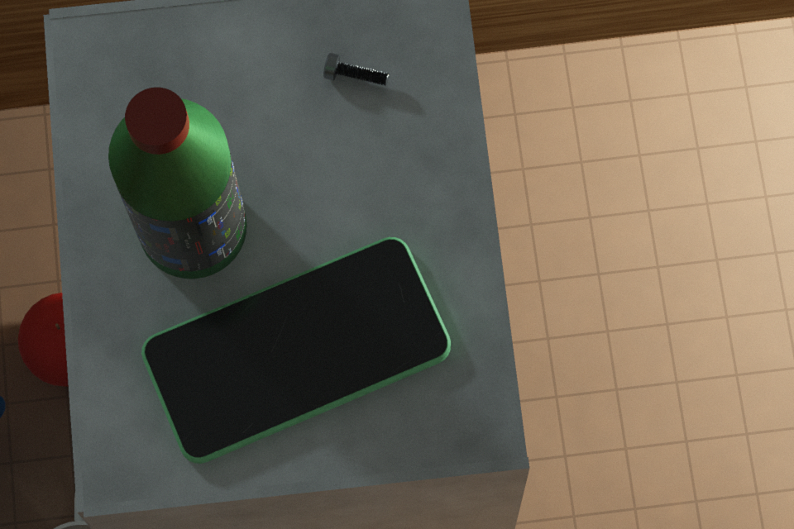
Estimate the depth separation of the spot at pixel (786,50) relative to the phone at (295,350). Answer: 0.691 m.
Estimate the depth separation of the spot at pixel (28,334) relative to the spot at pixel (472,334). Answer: 0.550 m.
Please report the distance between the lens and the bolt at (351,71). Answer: 1.228 m.
